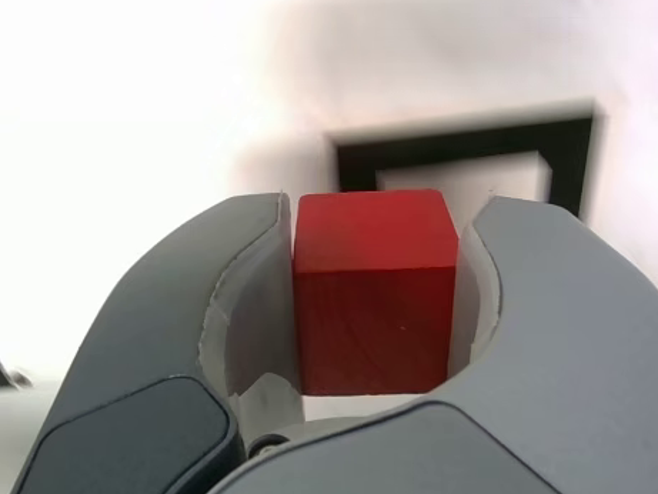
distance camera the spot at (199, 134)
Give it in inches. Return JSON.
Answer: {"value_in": 8.0}
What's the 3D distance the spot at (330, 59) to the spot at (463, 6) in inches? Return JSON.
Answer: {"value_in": 1.8}
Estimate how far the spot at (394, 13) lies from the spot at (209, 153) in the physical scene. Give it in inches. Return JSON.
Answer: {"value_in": 3.2}
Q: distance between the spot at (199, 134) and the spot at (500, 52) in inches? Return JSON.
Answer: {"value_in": 4.3}
